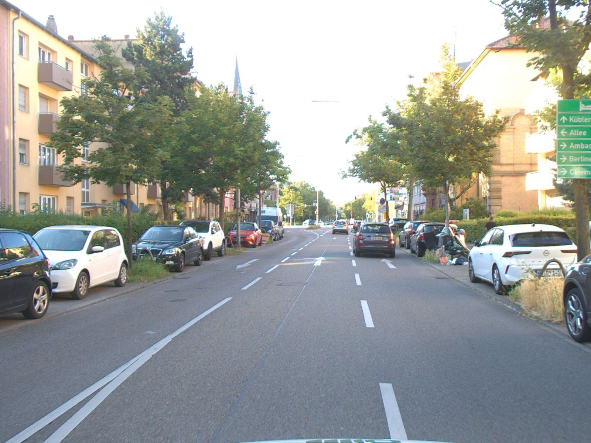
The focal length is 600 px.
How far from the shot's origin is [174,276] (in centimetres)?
1806

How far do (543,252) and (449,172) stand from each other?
11.8 metres

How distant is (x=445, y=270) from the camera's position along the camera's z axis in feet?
62.6

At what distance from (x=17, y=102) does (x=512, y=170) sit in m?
38.0

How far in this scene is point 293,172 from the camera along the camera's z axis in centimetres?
4449

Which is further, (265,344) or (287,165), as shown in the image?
(287,165)

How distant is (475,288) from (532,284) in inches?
151

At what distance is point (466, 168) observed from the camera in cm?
2358

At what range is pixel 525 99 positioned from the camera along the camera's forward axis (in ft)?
164

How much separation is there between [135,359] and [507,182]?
48.1 meters

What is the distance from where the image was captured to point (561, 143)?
939 cm

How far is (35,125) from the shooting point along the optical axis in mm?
33952

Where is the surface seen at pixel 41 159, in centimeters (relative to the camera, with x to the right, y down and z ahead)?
(-1454, -340, 3483)

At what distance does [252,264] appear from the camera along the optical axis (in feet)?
74.6

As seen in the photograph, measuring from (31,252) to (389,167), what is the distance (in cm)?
4294

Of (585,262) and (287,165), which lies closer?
(585,262)

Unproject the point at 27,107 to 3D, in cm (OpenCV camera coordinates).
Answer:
(-1468, -594, 3343)

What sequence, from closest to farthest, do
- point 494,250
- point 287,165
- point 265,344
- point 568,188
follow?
point 265,344, point 494,250, point 568,188, point 287,165

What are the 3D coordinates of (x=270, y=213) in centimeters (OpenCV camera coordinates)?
(-209, -60, 4998)

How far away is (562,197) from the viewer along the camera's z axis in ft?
63.9

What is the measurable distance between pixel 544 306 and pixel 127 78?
12325 millimetres

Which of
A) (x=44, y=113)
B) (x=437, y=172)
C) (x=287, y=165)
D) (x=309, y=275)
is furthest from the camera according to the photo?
(x=287, y=165)

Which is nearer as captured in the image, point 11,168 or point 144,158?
point 144,158
